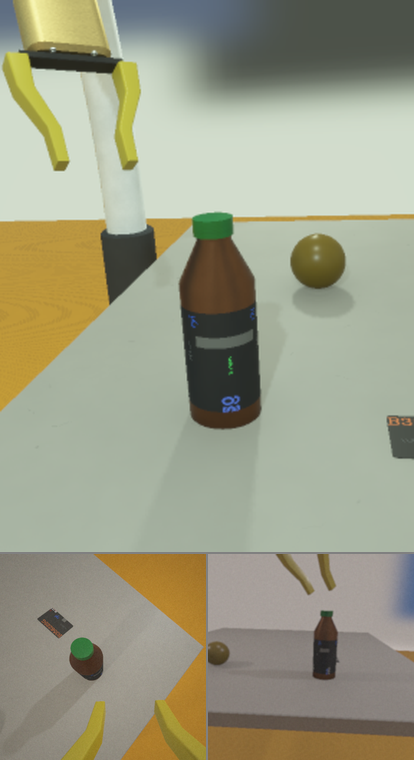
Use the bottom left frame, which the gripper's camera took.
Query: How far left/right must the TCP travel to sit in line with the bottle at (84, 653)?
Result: left: 5.6 cm
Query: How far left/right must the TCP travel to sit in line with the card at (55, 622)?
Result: left: 18.6 cm
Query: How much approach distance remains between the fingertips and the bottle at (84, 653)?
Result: roughly 6.4 cm
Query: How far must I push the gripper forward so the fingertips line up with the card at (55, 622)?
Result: roughly 26.2 cm
